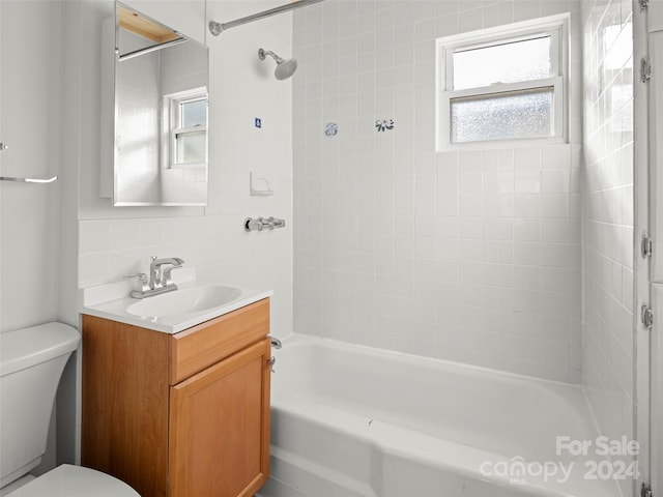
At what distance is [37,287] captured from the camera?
146 centimetres

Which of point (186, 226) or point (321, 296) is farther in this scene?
point (321, 296)

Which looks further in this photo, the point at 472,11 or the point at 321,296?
the point at 321,296

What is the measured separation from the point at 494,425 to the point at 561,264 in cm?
88

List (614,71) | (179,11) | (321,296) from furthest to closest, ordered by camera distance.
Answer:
(321,296), (179,11), (614,71)

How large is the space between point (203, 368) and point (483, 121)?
1.88 meters

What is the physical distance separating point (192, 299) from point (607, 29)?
6.20 ft

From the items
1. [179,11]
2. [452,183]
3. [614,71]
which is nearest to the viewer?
[614,71]

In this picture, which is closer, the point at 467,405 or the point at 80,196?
the point at 80,196

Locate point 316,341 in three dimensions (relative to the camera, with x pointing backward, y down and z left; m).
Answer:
(-2.60, 0.60, 0.10)

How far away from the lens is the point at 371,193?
2436 mm

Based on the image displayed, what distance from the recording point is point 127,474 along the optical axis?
1342mm

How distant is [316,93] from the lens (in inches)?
101

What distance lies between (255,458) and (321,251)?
1.31 meters

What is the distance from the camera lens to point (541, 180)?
2.02 m

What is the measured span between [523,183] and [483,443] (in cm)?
132

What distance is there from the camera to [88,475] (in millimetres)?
1184

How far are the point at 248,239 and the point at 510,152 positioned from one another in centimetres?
148

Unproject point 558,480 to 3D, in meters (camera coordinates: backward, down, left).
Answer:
(-1.32, 0.76, -0.74)

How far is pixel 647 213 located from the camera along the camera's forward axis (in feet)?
3.60

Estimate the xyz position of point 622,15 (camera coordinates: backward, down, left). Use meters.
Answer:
(-1.23, -0.71, -0.89)

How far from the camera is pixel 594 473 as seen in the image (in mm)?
1368

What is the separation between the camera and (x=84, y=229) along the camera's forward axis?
4.85ft
